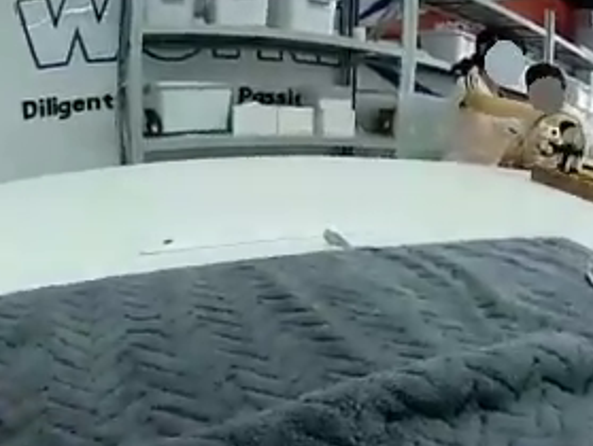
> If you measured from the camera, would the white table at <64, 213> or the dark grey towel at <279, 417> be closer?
The dark grey towel.
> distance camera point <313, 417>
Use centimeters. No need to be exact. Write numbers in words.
Eighteen centimetres.
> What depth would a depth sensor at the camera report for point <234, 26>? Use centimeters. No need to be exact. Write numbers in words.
Two hundred two centimetres.
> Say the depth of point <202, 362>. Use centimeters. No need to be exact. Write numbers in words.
Twenty-two centimetres.
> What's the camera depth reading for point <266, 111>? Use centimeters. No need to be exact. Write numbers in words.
Two hundred forty-one centimetres.
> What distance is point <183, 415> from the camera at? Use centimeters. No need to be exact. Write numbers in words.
Eighteen centimetres.
